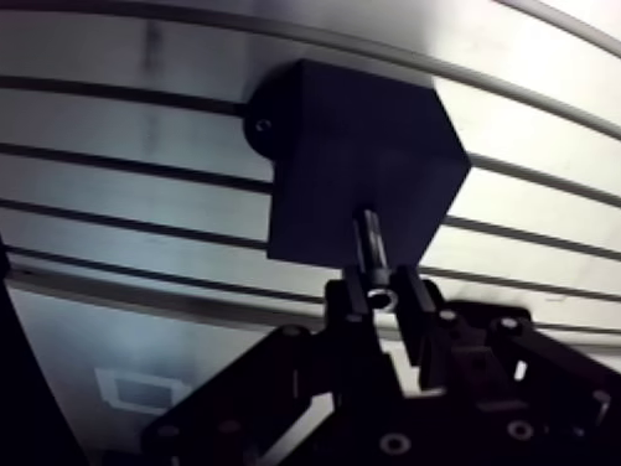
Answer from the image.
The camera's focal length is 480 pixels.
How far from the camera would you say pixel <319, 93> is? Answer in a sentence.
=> The range from the camera to pixel <319, 93> is 20.4 cm.
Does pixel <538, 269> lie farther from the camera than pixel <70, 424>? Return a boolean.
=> false
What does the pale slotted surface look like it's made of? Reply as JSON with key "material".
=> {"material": "metal"}
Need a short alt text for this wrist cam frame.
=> Gripper holding a small cylinder by a dark block
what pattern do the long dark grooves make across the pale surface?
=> roughly parallel stripes
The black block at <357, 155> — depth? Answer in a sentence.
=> The black block at <357, 155> sits 18.8 cm from the camera.
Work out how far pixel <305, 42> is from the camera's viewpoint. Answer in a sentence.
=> Judging by eye, pixel <305, 42> is 22.2 cm from the camera.
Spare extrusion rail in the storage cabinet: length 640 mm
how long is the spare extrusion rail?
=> The spare extrusion rail is 640 mm long.
